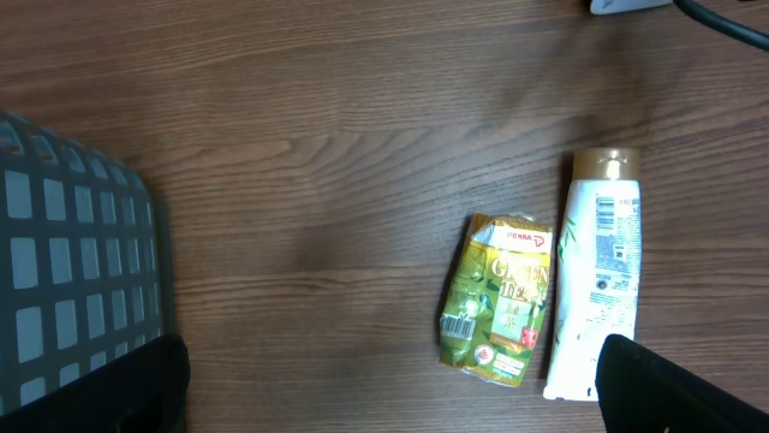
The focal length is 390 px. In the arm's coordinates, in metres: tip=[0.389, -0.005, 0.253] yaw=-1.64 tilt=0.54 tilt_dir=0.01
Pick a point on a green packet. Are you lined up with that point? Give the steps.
Green packet: at (493, 316)
Going straight down, the gripper lands at: (397, 277)
Offset right in the image ~ 0.078 m
Offset up in the image ~ -0.027 m
Image right, in the arm's axes = (cos(yaw), sin(yaw)) = (cos(-1.64), sin(-1.64)) = (-0.069, -0.998)
Image up, in the arm's axes = (-sin(yaw), cos(yaw)) = (0.998, -0.069)
Move = offset right * image right + offset up * image up = 0.078 * (-0.069, -0.998) + (-0.027) * (0.998, -0.069) = (-0.032, -0.076) m
Goal = tip + move = (0.389, -0.005) + (-0.032, -0.076) = (0.357, -0.081) m
Distance to move = sqrt((-0.032)**2 + (-0.076)**2) = 0.082 m
Lined up (within 0.02 m)? 0.082 >= 0.02, so no
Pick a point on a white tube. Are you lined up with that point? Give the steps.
White tube: at (598, 244)
Going straight down, the gripper lands at: (397, 277)
Offset right in the image ~ 0.159 m
Offset up in the image ~ 0.031 m
Image right, in the arm's axes = (cos(yaw), sin(yaw)) = (cos(-1.64), sin(-1.64)) = (-0.069, -0.998)
Image up, in the arm's axes = (-sin(yaw), cos(yaw)) = (0.998, -0.069)
Move = offset right * image right + offset up * image up = 0.159 * (-0.069, -0.998) + 0.031 * (0.998, -0.069) = (0.020, -0.161) m
Goal = tip + move = (0.389, -0.005) + (0.020, -0.161) = (0.409, -0.166) m
Distance to move = sqrt(0.020**2 + (-0.161)**2) = 0.162 m
Lined up (within 0.02 m)? 0.162 >= 0.02, so no
